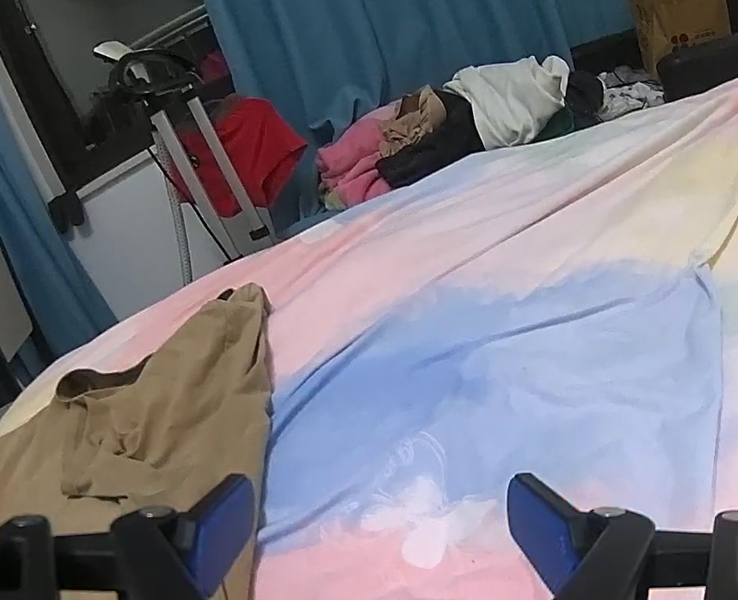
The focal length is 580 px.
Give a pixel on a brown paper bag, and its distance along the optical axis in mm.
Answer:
(680, 19), 1356 mm

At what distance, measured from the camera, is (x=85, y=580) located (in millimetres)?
81

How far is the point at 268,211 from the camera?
5.008ft

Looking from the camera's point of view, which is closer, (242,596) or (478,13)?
(242,596)

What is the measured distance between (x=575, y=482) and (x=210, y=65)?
5.594ft

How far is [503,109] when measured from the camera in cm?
123.9

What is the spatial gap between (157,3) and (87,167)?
0.602 meters

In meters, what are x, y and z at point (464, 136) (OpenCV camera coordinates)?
(0.212, -0.373, 1.288)

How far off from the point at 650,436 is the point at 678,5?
5.124ft

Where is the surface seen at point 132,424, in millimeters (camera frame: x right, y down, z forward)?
(-206, 105, 476)

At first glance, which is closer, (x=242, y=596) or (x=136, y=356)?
(x=242, y=596)

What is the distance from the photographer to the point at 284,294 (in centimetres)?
63.2

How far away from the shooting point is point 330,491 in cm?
35.5

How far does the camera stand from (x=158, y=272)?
1.856 metres

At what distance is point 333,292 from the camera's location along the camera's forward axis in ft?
1.913

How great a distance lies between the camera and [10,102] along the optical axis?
64.25 inches

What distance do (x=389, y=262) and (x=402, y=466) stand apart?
0.902 ft

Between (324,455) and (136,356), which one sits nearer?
(324,455)
